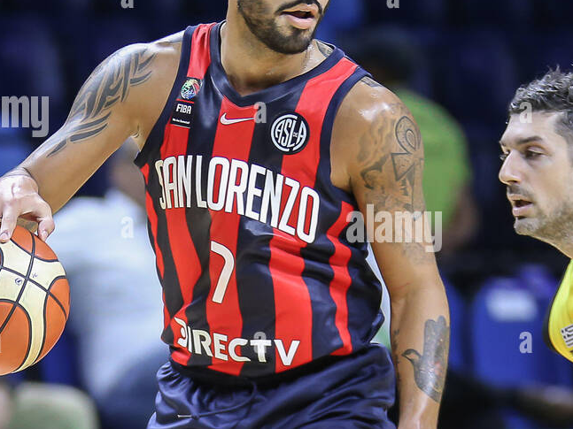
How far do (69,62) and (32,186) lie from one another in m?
3.45

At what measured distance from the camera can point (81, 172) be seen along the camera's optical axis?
3066mm

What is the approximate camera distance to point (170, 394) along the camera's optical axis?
9.76 feet

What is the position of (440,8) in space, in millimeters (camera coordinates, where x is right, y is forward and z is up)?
(786, 7195, 1053)

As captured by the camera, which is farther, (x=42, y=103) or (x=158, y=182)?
(x=42, y=103)

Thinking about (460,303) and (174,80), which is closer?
(174,80)

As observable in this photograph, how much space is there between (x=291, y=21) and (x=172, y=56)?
32 centimetres

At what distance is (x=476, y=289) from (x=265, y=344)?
10.6 feet

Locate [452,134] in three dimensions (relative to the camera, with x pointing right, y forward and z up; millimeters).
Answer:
(674, 5721, 329)

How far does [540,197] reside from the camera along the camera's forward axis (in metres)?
2.98

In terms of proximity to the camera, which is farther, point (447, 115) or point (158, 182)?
point (447, 115)

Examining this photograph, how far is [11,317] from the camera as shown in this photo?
293 cm

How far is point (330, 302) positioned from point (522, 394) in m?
3.02

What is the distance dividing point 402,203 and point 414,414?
0.43 meters

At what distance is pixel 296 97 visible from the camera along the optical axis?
9.60ft

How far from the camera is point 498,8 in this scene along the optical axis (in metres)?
7.30

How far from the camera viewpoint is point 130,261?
5457 millimetres

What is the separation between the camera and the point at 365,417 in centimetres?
285

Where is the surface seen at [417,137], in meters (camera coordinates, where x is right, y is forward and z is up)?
(0.27, 2.94, 0.16)

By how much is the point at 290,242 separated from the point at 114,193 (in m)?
2.87

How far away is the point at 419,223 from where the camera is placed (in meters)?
2.87
